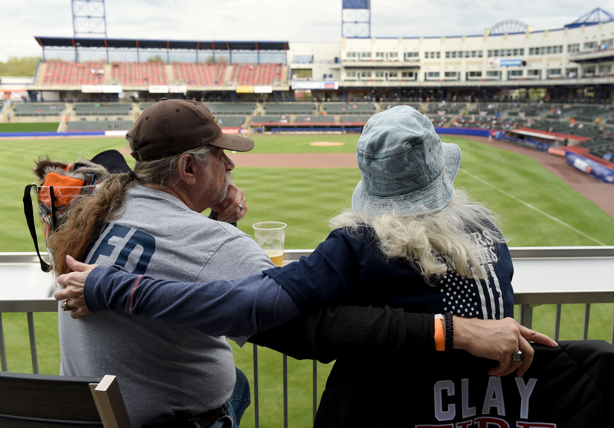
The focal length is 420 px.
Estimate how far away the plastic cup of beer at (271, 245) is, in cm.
195.0
